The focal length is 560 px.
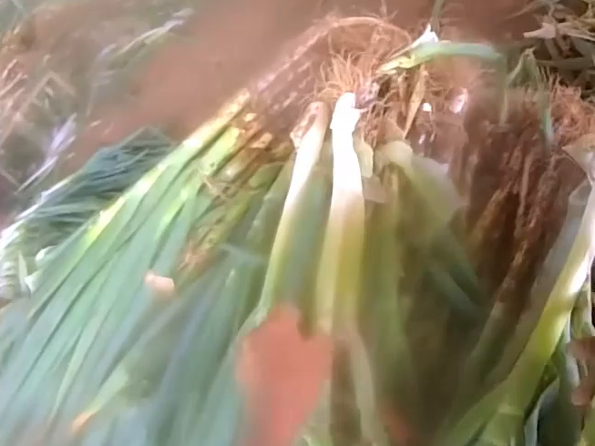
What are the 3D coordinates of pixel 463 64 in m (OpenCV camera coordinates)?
(0.225, -0.220, 0.731)

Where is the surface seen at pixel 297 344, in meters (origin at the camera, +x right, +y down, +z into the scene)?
(-0.001, 0.103, 0.470)

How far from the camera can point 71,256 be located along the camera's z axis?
26.31 inches

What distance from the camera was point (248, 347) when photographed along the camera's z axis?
0.449 m

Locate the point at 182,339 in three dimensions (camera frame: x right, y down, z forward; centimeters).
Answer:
(-13.7, 13.5, 64.1)

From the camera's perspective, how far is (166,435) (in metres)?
0.603

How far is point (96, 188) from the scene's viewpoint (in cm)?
171.9

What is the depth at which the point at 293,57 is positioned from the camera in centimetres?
79.6

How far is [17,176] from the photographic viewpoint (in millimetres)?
2360

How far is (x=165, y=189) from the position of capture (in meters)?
0.701

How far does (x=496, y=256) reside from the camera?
25.21 inches

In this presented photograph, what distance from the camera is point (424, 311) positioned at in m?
0.636
